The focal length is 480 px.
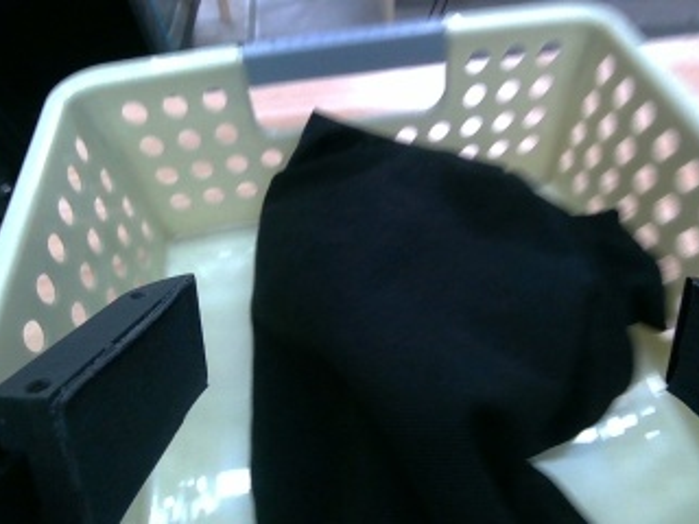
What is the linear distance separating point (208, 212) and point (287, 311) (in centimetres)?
10.7

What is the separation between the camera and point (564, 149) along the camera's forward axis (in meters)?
0.213

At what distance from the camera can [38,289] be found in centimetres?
13.9

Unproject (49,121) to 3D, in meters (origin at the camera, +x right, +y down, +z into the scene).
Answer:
(-0.100, -0.047, 0.167)

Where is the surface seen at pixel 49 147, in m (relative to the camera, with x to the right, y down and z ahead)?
(-0.095, -0.037, 0.159)

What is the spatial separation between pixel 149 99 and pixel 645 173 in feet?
0.611

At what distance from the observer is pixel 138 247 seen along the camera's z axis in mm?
207

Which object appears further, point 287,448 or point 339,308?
point 287,448

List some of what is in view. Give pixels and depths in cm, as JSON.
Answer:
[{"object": "black cloth", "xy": [431, 328], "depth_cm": 11.2}, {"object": "basket", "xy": [92, 206], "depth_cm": 17.7}]

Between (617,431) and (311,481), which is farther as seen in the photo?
(617,431)

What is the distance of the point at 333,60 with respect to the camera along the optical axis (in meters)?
0.184

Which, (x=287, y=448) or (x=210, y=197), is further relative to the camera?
(x=210, y=197)

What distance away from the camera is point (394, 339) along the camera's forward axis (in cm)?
10.8

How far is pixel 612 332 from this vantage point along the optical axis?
142 mm

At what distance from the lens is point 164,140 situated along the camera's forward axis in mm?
199

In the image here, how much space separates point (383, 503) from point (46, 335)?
10.3 centimetres

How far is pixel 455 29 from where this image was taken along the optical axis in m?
0.178

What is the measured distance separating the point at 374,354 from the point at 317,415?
0.149 feet
